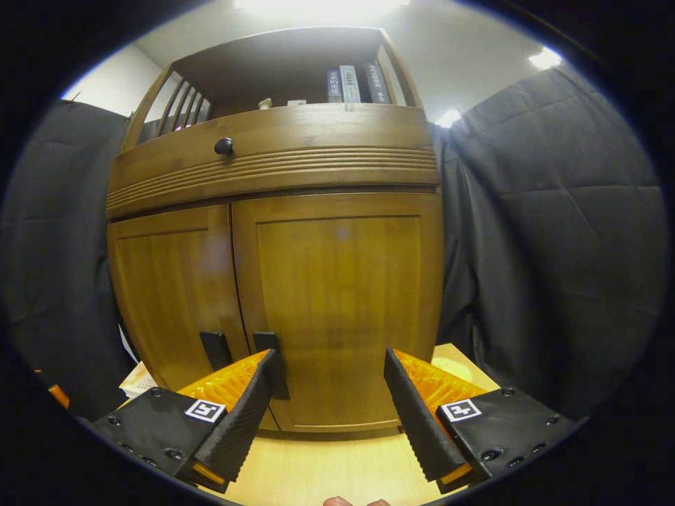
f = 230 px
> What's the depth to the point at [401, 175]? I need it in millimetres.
267 mm.
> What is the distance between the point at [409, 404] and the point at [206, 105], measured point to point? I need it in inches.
40.1 in.
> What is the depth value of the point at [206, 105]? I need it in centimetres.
56.1 cm.
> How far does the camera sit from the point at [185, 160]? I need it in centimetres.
25.9 cm.
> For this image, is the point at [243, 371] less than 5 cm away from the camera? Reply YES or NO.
NO.
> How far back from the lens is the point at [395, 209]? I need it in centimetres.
27.0 cm.
